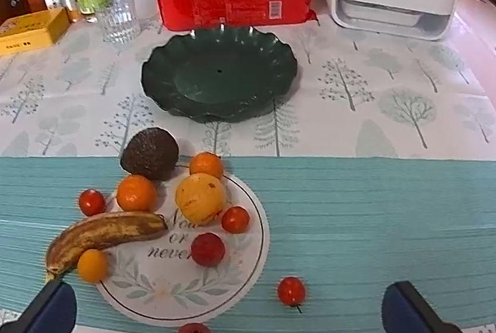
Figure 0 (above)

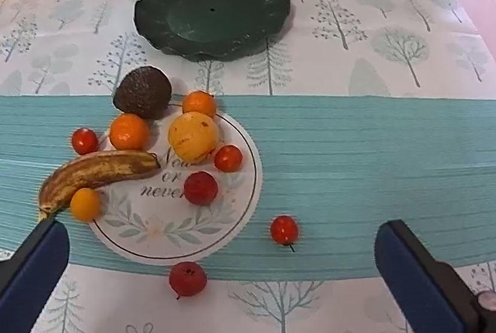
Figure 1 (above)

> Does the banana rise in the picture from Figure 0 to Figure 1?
yes
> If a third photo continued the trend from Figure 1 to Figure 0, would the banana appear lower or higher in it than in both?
lower
